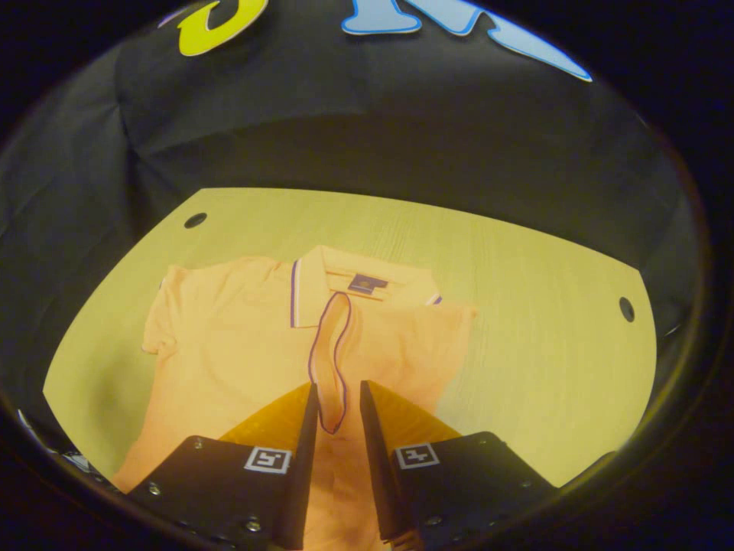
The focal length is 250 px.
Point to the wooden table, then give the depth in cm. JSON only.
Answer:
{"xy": [532, 306], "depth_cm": 24.9}

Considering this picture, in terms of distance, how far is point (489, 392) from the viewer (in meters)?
0.182

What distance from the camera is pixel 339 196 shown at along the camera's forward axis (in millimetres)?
436

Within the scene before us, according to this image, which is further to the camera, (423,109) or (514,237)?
(514,237)

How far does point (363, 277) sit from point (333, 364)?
12.4 centimetres

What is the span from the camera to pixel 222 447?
5.5 cm

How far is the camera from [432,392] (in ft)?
0.567

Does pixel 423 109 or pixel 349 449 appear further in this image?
pixel 423 109

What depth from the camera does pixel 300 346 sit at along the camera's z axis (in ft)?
0.722

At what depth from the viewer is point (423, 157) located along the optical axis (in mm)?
333

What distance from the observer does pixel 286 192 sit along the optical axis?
458 millimetres

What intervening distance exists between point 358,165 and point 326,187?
3.66 inches

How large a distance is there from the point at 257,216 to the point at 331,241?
0.168 m

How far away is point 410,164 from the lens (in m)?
0.351

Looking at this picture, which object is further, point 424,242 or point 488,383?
point 424,242

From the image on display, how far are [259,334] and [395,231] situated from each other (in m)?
0.244

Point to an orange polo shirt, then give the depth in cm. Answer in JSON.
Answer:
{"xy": [226, 344], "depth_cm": 21.3}

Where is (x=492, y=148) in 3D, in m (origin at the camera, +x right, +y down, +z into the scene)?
(0.188, -0.205, 0.277)

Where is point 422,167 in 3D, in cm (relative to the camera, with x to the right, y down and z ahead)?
(9.3, -19.3, 35.0)
